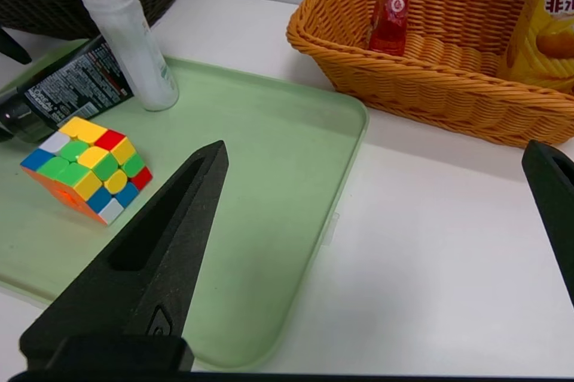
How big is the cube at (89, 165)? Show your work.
True size ≈ 7.1 cm
Opposite edges: (59, 201), (119, 133)
Size in pixels = √((119 − 59)² + (201 − 133)²) = 91 px
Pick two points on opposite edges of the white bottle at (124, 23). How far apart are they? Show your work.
True size ≈ 3.8 cm
Opposite edges: (103, 35), (143, 14)
Size in pixels = √((143 − 103)² + (35 − 14)²) = 45 px
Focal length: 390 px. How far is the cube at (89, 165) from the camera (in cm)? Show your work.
Distance from the camera = focal length × true size ÷ size in pixels = 390 × 7.1 ÷ 91 = 30.4 cm
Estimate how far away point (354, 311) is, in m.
0.279
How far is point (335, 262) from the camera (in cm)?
30.3
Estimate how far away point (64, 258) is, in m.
0.302
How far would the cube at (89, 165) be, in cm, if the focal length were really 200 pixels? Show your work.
Distance from the camera = focal length × true size ÷ size in pixels = 200 × 7.1 ÷ 91 = 15.6 cm
